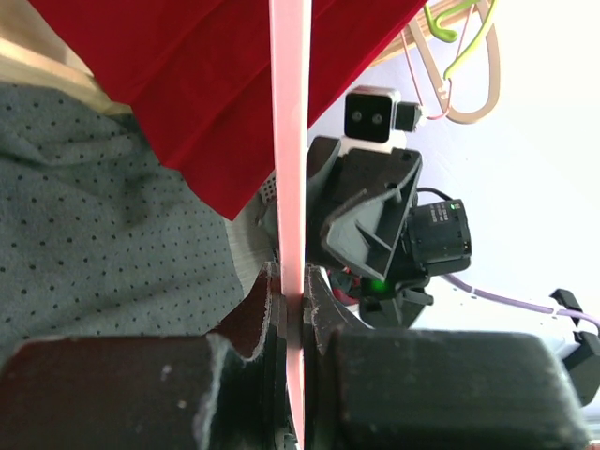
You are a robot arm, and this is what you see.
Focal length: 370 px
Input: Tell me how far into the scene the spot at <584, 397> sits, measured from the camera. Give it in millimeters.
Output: 417 mm
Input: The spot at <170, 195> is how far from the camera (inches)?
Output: 19.4 in
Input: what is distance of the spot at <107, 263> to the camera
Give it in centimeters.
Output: 36.9 cm
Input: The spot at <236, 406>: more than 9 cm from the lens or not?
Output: no
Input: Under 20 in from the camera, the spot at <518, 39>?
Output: no
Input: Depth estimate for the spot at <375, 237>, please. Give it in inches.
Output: 9.8 in
